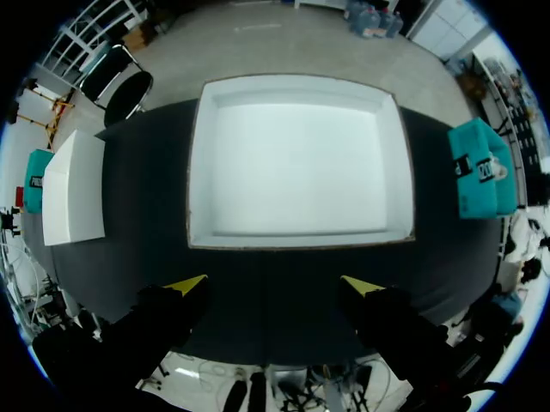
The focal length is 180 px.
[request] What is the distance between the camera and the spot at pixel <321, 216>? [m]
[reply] Approx. 0.346 meters
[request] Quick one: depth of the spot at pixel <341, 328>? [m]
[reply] Approx. 0.346 meters
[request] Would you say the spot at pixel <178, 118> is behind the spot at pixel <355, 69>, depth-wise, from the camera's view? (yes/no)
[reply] No
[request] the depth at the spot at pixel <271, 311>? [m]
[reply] Approx. 0.347 meters
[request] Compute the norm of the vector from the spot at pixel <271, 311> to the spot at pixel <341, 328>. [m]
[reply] Approx. 0.178 meters
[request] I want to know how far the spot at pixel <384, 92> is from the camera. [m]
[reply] Approx. 0.256 meters
